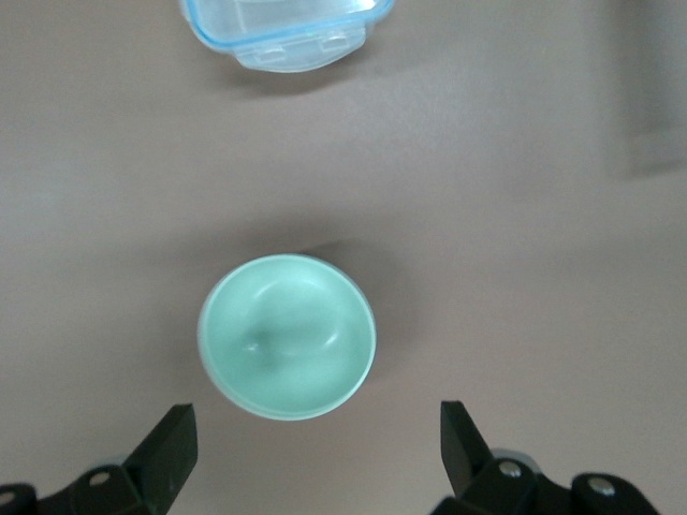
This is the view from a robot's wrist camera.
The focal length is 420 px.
how far away is the spot at (313, 149) from the spot at (188, 31)
(in m) Leave out the unit.
0.130
How far are the spot at (142, 60) and the spot at (354, 329) from each other? (in m) Leave out the unit.
0.271
Find the distance between the spot at (354, 329) and the camera. (in m) Leave out the unit.
0.344
Report the depth value at the spot at (89, 253). (in m) Leave out the unit.
0.351
Less than 0.2 m from the camera: is that where the spot at (239, 323) is?
No.
I want to know how far the spot at (188, 31) is from the camera. (in m) Leave out the unit.
0.316
